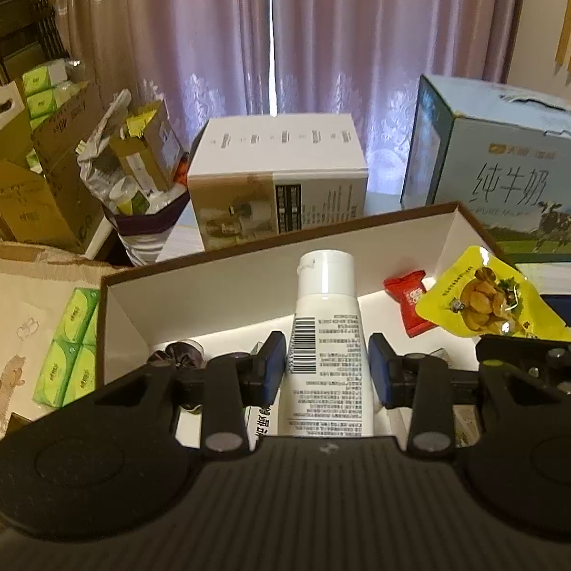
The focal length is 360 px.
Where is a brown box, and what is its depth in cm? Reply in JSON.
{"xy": [151, 157], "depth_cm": 79.7}
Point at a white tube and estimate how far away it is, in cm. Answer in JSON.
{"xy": [326, 391], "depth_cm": 11.9}
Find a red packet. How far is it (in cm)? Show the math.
Position in the image: (405, 290)
Edges: (403, 276), (420, 333)
Span in pixels = √((420 - 403)² + (333 - 276)²) = 59 px
True span ≈ 6.6 cm
Distance from the camera = focal length × true span / span in pixels = 360 × 6.6 / 59 = 40.3 cm
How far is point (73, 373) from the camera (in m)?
0.480
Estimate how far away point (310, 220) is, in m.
0.381
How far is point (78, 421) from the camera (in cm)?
5.6
